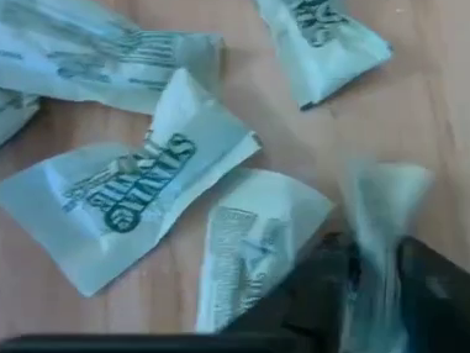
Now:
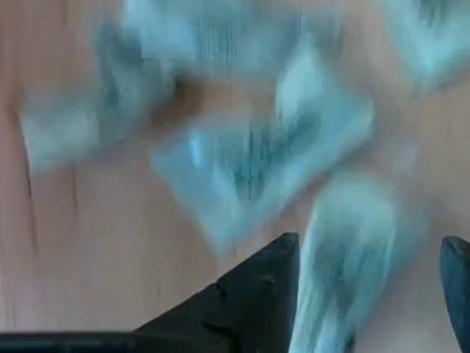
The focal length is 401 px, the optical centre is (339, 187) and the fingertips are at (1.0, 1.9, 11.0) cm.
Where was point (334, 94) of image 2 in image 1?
[213, 114]
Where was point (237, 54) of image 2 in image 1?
[106, 79]
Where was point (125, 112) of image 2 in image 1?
out of view
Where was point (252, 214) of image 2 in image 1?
[125, 251]
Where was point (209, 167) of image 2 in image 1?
[70, 200]
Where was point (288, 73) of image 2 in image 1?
[162, 96]
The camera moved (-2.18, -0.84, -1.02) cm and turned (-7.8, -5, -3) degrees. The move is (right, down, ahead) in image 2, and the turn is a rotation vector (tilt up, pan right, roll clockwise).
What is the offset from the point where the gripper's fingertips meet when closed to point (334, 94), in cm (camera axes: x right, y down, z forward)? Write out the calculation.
In image 1: (213, 114)
Lens distortion: small
With the camera's turn undone = (213, 114) rotated by (7.8, 5, 3) degrees = (252, 52)
Parallax in x = 252 - 334 = -82 px
Pixels from centre = 252 - 339 = -87 px
Depth = (focal length · move right - pixels from centre · move ahead) / parallax = (401 · (-2.18) - (-87) · (-1.02)) / (-82) = (-874.18 - 88.74) / (-82) = -962.92 / (-82) = 11.7 cm
Right of the camera = (x - centre x) · depth / focal length = (334 - 339) · 11.7 / 401 = -0.1 cm
Down from the camera = (y - centre y) · depth / focal length = (94 - 187) · 11.7 / 401 = -2.7 cm
From the fingertips = (right, down, depth) - fingertips = (-0.1, -2.7, 11.7) - (1.0, 1.9, 11.0) = (-1.1, -4.6, 0.7) cm
If I closed now, would that point be between the fingertips? no
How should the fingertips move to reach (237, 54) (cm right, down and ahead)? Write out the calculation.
In image 1: (106, 79)
Lens distortion: small
With the camera's turn undone = (106, 79) rotated by (7.8, 5, 3) degrees = (148, 13)
Parallax in x = 148 - 237 = -89 px
Pixels from centre = 148 - 339 = -191 px
Depth = (focal length · move right - pixels from centre · move ahead) / parallax = (401 · (-2.18) - (-191) · (-1.02)) / (-89) = (-874.18 - 194.82) / (-89) = -1069 / (-89) = 12.0 cm
Right of the camera = (x - centre x) · depth / focal length = (237 - 339) · 12.0 / 401 = -3.1 cm
Down from the camera = (y - centre y) · depth / focal length = (54 - 187) · 12.0 / 401 = -4.0 cm
From the fingertips = (right, down, depth) - fingertips = (-3.1, -4.0, 12.0) - (1.0, 1.9, 11.0) = (-4.1, -5.9, 1.0) cm
If I closed now, would that point be between the fingertips? no
